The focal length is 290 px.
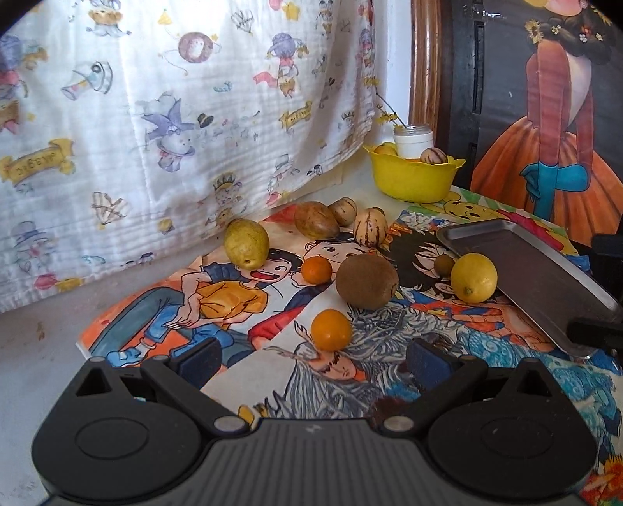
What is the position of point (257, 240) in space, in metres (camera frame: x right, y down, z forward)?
(-0.063, -0.033, 0.318)

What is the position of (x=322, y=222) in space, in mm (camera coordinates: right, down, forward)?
(11, -63, 387)

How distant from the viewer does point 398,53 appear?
0.56 metres

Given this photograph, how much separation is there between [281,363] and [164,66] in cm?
27.4

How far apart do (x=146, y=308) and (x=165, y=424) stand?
244 millimetres

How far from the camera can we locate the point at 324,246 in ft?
1.32

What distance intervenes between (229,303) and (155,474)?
25.1 cm

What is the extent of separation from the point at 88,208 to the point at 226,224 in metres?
0.18

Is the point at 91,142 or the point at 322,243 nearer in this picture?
the point at 91,142

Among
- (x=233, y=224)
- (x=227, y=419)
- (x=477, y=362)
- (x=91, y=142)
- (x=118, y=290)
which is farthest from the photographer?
(x=233, y=224)

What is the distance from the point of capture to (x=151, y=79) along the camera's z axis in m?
0.18

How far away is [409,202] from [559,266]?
0.33 metres

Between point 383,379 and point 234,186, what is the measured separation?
0.25 metres

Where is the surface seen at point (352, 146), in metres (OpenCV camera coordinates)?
(0.076, -0.243, 0.528)

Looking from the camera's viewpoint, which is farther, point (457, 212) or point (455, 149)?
point (455, 149)

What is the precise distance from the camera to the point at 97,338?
21.4cm

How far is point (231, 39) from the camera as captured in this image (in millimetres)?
212

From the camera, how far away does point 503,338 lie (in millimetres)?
242

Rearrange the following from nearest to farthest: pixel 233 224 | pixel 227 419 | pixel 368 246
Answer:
pixel 227 419, pixel 233 224, pixel 368 246

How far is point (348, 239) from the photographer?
1.377ft

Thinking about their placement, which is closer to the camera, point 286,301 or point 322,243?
point 286,301

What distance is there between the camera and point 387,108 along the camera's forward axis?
561 millimetres

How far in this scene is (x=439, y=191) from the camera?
53.1cm
